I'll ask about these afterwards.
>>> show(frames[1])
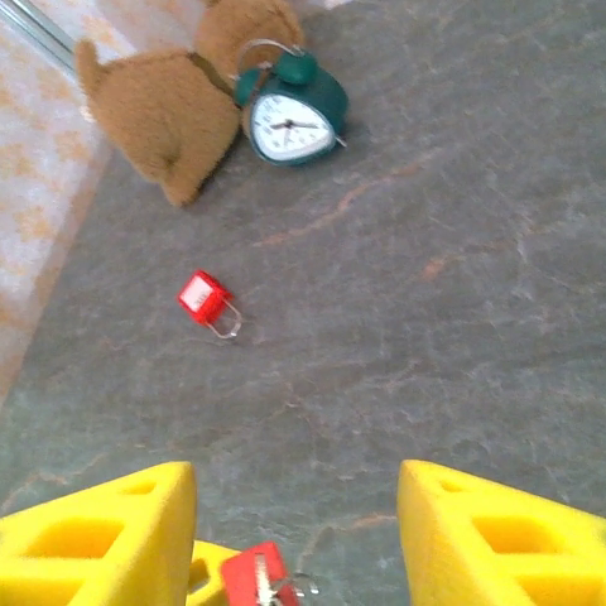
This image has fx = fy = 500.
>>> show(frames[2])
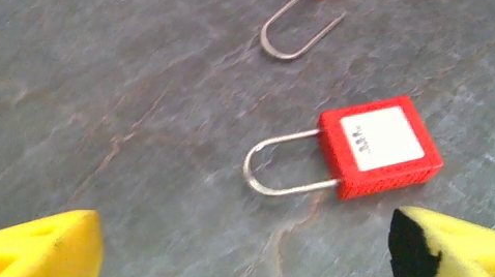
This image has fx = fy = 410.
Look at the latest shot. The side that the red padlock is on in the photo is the right.
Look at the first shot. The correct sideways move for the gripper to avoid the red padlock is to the right.
